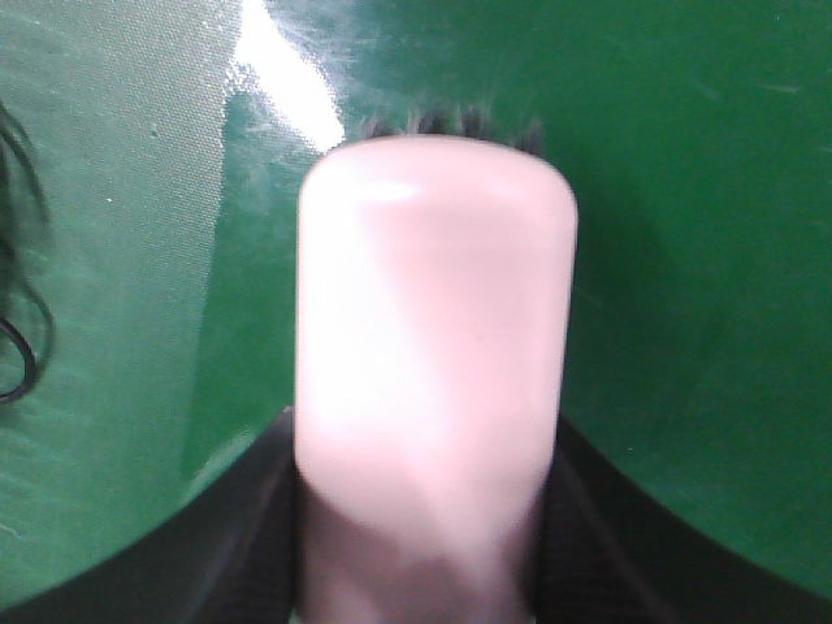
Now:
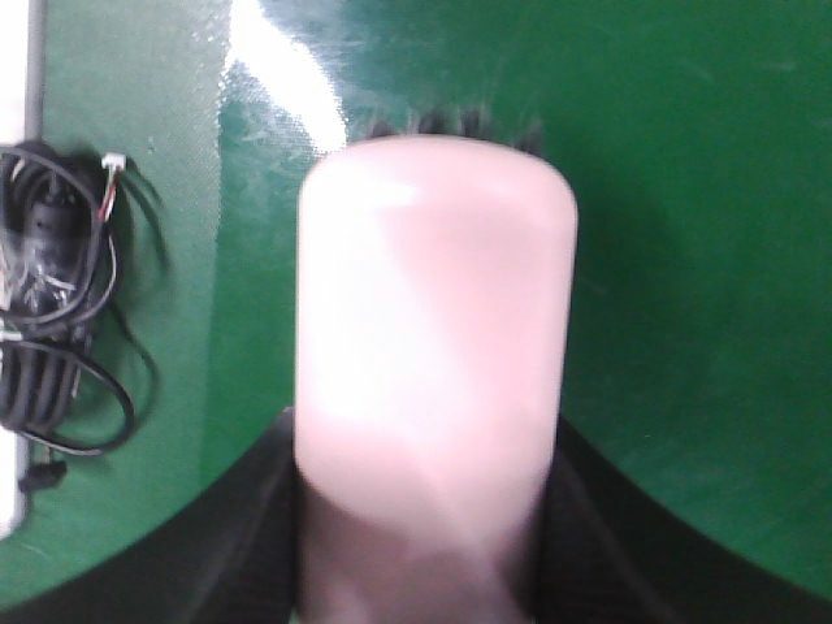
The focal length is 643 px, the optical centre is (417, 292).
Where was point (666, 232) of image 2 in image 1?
[662, 247]
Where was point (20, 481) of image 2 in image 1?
out of view
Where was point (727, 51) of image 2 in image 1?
[733, 72]
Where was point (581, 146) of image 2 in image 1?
[584, 157]
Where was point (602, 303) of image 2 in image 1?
[595, 314]
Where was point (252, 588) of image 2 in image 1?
on the gripper
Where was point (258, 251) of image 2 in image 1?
[255, 243]
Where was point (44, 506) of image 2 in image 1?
[18, 485]
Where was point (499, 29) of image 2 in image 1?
[510, 36]
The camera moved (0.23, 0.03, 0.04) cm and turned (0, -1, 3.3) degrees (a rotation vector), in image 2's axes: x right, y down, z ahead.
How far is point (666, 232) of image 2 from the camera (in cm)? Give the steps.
In image 1: (662, 247)
Lens distortion: small
Corrected for the turn = (662, 247) rotated by (0, 1, -3.3) degrees = (672, 232)
Disparity in x = 672 − 666 = 6 px, too small to triangulate
Depth by eye ≈ 21.0 cm
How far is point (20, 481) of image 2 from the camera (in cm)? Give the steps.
In image 1: out of view, so can't triangulate
Depth by eye ≈ 26.0 cm
